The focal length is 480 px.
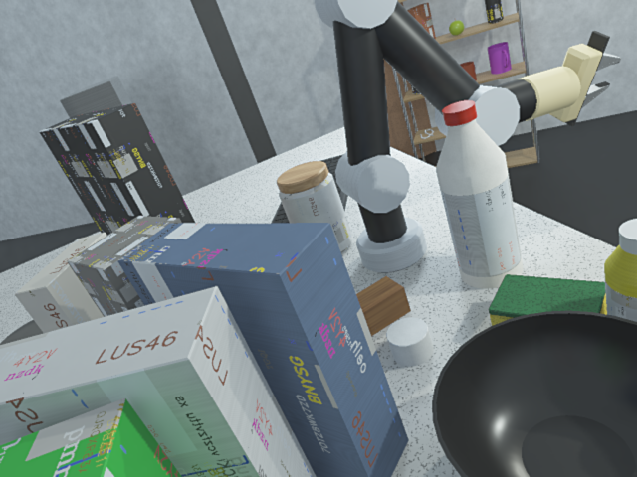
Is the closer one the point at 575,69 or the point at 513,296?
the point at 513,296

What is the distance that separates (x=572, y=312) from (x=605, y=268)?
0.145 feet

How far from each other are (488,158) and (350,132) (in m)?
0.158

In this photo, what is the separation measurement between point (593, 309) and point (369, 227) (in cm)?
26.3

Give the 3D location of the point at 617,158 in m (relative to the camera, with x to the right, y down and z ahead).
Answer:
(1.213, -0.325, 1.957)

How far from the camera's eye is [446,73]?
51.7cm

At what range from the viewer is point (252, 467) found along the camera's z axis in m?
0.247

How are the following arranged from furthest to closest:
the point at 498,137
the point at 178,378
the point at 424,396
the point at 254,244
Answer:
1. the point at 498,137
2. the point at 424,396
3. the point at 254,244
4. the point at 178,378

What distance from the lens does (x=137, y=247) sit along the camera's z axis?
36.4 cm

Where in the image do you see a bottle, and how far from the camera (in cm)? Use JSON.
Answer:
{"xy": [477, 201], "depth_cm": 46.1}

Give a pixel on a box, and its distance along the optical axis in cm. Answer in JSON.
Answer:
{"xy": [289, 330], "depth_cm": 28.3}

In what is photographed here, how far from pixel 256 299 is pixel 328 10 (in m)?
0.345

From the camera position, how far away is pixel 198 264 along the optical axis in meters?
0.302

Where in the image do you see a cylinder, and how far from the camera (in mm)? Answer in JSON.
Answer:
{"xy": [410, 341], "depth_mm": 441}

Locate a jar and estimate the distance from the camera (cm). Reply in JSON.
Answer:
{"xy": [314, 199], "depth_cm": 62.7}

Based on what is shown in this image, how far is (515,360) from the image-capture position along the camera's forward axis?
0.377 metres

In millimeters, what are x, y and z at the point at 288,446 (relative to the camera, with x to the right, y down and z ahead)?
(-19, 130, 301)

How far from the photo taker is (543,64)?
2.288 m

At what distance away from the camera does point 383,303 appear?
499mm

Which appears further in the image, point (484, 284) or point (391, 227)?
point (391, 227)

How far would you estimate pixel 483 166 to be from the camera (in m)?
0.447
